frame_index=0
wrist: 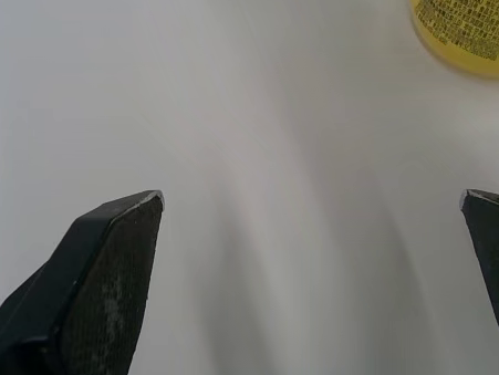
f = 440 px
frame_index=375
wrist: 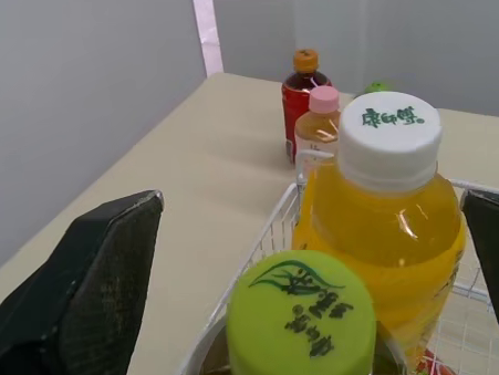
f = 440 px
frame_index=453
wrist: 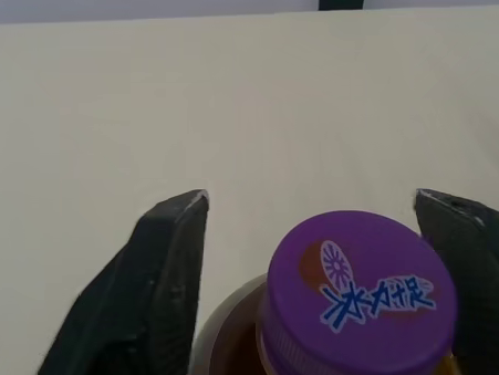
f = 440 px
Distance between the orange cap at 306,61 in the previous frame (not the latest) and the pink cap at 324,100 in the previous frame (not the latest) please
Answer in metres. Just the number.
0.086
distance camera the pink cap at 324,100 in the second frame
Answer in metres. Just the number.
0.425
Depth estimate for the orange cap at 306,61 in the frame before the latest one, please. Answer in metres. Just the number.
0.488
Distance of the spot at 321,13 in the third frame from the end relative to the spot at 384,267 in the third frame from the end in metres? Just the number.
0.090
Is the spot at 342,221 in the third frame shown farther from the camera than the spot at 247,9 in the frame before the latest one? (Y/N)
N
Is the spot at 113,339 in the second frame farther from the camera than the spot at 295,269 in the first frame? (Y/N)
N
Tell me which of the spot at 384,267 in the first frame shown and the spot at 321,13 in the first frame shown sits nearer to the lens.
spot at 384,267 in the first frame shown
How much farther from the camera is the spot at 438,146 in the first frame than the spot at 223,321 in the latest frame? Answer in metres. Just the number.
0.038
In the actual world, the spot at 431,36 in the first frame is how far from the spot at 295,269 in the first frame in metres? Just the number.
0.085
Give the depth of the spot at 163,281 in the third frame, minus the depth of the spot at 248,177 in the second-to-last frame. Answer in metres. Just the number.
-0.509
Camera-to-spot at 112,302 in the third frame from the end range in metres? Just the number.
0.073
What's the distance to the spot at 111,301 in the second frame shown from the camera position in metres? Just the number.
0.072
